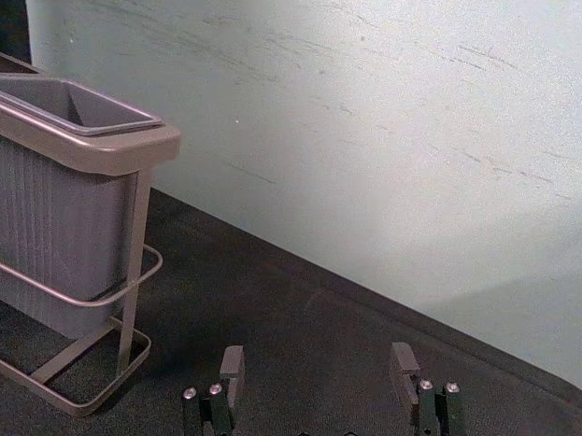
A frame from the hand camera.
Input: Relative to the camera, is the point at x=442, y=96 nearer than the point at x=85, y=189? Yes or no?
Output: No
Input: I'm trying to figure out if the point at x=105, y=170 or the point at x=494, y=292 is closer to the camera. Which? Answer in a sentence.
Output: It's the point at x=105, y=170.
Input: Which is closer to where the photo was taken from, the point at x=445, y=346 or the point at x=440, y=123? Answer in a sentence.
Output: The point at x=445, y=346 is nearer the lens.
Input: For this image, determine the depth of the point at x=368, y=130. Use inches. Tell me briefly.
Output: Close to 25.5 inches.
